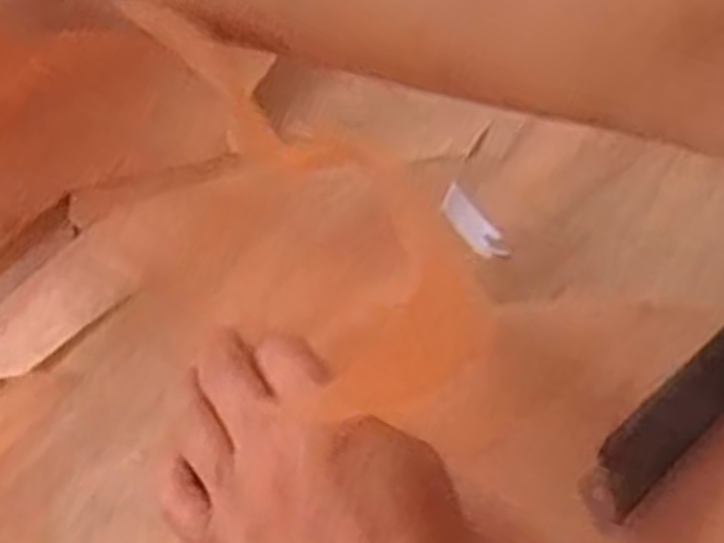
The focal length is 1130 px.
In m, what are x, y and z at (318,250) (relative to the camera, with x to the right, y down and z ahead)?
(-0.018, -0.009, 0.459)

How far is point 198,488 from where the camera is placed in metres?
0.374

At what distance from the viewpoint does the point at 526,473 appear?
413 mm

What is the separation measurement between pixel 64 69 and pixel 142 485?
166mm

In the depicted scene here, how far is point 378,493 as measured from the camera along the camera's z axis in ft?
1.150

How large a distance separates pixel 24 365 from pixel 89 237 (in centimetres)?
6.1

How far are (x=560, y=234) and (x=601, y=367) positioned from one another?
0.195ft

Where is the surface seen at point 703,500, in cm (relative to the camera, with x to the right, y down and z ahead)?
(11.8, 8.0, 41.4)

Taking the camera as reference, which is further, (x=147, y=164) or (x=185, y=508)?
(x=147, y=164)

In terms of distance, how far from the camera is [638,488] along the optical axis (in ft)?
1.336

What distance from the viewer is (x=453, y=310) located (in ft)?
1.474

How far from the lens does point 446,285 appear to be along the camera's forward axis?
0.456 metres

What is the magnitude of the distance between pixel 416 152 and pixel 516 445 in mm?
140

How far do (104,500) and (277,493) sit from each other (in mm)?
72

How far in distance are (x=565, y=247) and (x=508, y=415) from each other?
0.079 meters

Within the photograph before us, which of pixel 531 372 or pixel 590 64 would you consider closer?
pixel 590 64

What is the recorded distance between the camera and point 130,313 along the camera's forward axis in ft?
1.401

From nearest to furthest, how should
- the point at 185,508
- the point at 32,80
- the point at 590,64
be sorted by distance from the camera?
the point at 590,64, the point at 185,508, the point at 32,80

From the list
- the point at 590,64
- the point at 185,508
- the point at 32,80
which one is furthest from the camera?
the point at 32,80

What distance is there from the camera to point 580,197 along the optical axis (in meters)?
0.478

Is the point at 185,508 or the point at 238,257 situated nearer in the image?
the point at 185,508

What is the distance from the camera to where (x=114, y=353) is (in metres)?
0.419

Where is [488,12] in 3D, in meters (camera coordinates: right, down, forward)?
(0.037, -0.077, 0.338)
